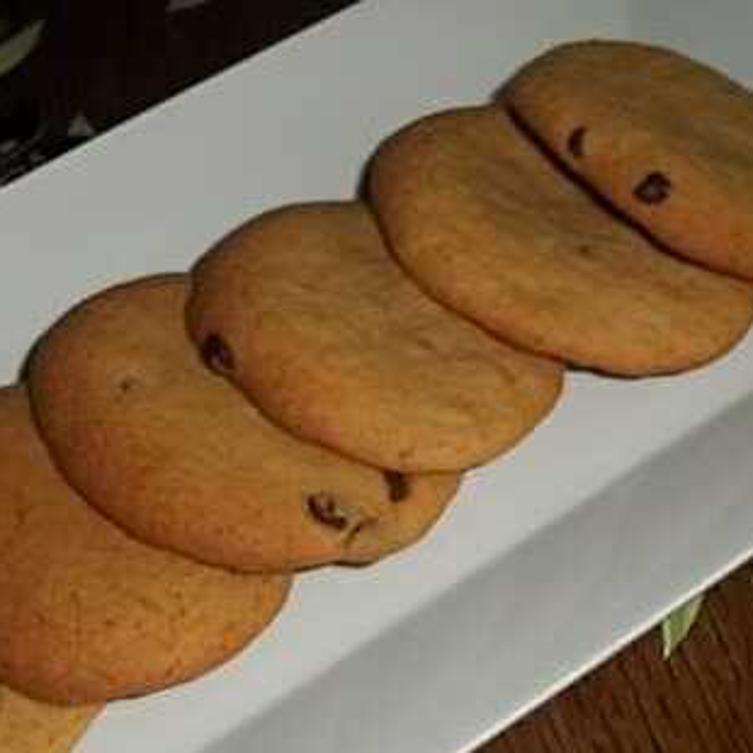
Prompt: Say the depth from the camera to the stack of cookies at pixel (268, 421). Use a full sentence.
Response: The stack of cookies at pixel (268, 421) is at a depth of 40.1 centimetres.

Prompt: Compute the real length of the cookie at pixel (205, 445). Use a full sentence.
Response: A ruler laid along the cookie at pixel (205, 445) would read about 7.3 centimetres.

